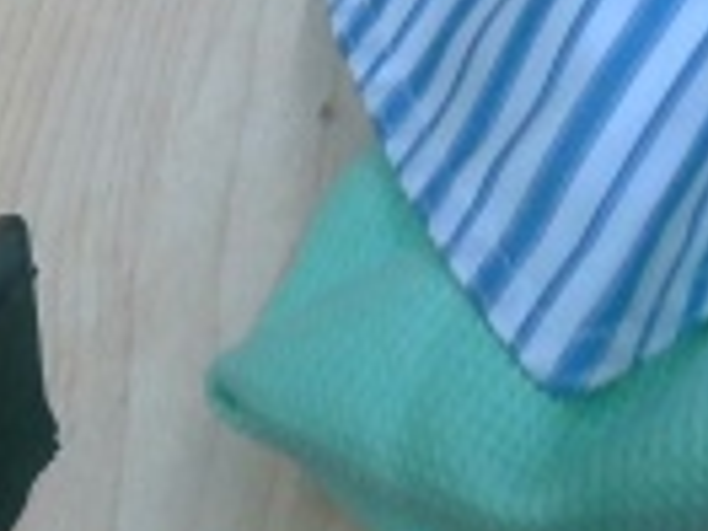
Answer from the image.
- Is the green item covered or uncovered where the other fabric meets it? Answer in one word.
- Covered
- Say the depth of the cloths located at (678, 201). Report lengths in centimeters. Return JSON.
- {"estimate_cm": 14.9}
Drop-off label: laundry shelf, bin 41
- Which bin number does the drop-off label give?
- Bin 41
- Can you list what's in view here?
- Striped fabric, green textured cloth, dark object, wooden surface
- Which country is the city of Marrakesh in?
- Morocco
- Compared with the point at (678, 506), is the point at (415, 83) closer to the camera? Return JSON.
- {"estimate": false}
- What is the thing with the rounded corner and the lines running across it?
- It looks like a piece of blue and white striped fabric.
